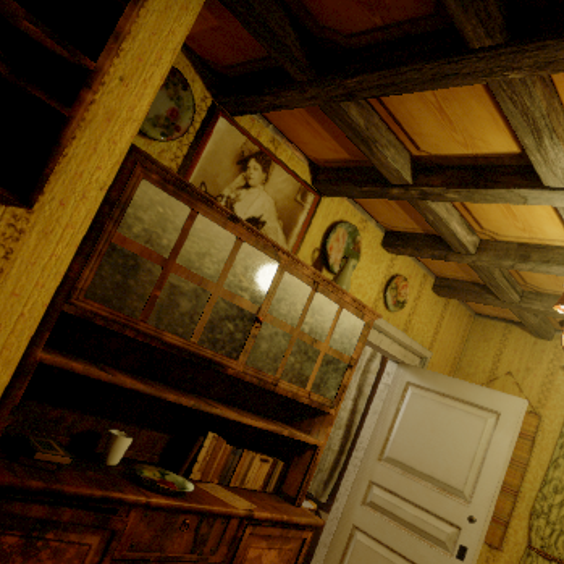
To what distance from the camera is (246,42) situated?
94.5 inches

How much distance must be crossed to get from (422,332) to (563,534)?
1847mm

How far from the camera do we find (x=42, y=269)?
1814 mm

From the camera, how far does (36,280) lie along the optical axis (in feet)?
5.93

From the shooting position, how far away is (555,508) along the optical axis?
3.74 meters

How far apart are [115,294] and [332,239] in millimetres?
1745

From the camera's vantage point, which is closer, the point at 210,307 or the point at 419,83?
the point at 419,83

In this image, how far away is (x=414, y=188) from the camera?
2740mm

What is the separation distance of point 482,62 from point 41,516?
2.15m

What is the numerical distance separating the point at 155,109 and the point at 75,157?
857 mm

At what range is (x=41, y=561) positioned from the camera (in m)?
1.86

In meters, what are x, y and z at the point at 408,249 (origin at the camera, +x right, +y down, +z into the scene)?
(0.93, -0.23, 3.69)

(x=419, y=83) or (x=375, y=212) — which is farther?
(x=375, y=212)

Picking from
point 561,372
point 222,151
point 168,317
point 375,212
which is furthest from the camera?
point 561,372

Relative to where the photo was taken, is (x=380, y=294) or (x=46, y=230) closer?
(x=46, y=230)

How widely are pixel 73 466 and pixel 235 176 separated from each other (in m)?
1.65

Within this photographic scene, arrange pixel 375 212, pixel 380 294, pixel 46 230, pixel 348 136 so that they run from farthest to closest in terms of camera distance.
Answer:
pixel 380 294, pixel 375 212, pixel 348 136, pixel 46 230

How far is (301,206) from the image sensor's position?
328 centimetres

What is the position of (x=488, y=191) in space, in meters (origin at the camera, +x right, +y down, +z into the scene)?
(1.00, -0.43, 2.43)

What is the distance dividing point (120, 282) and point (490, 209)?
2014mm

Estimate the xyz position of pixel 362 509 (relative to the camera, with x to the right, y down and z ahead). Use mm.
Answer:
(652, 1809, 4003)

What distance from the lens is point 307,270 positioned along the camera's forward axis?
275cm

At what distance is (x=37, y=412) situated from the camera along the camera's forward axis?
2321mm
